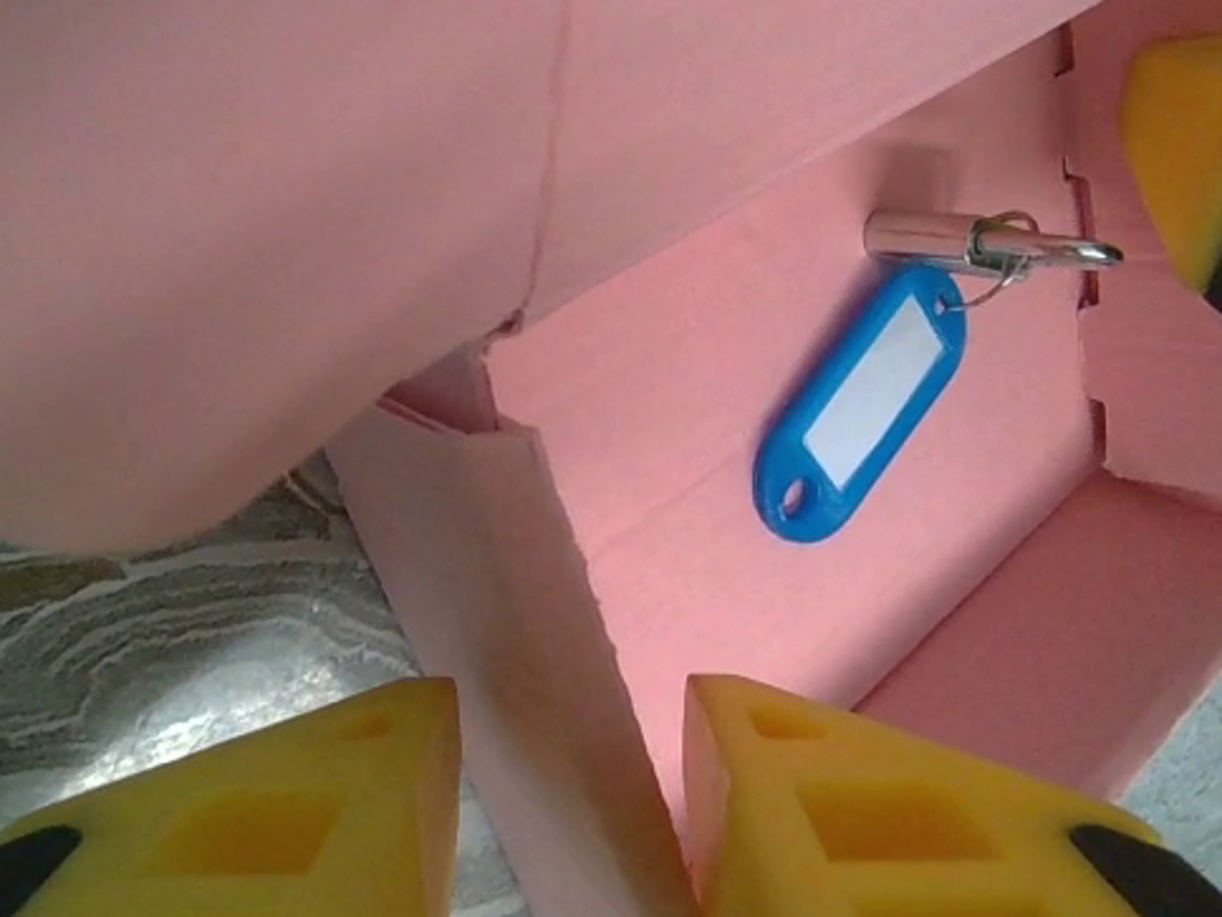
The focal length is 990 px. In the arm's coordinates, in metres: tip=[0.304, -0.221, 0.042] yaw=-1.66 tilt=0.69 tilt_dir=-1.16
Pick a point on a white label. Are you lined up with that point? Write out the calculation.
White label: pixel (862, 405)
Where the gripper would land if lowered straight down: (566, 733)
Offset right in the picture ≈ 0.071 m
Offset up in the picture ≈ 0.020 m
Picture right, in the arm's axes = (cos(yaw), sin(yaw)) = (cos(-1.66), sin(-1.66)) = (-0.089, -0.996)
Picture up, in the arm's axes = (-sin(yaw), cos(yaw)) = (0.996, -0.089)
Move = offset right × picture right + offset up × picture up = 0.071 × (-0.089, -0.996) + 0.020 × (0.996, -0.089) = (0.014, -0.072) m
New position = tip + move = (0.304, -0.221) + (0.014, -0.072) = (0.318, -0.293) m
Distance to move = √(0.014² + (-0.072)²) = 0.073 m
Lined up (within 0.02 m)? 0.073 ≥ 0.02, so no
